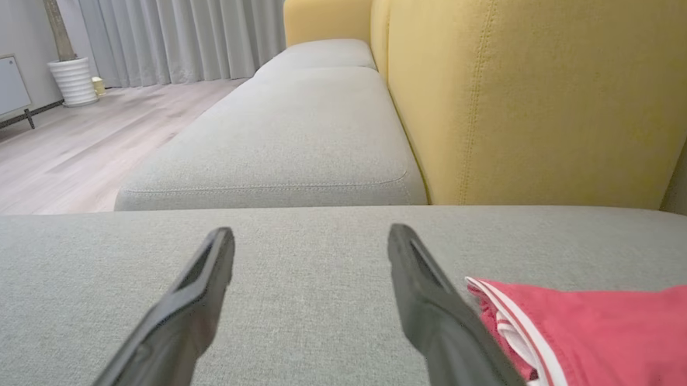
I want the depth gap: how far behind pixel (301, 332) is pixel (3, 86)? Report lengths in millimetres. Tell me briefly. 1924 millimeters, approximately.
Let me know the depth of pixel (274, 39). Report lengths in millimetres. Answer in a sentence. The camera is 3633 millimeters from pixel (274, 39).
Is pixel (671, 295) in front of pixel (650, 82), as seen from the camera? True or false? True
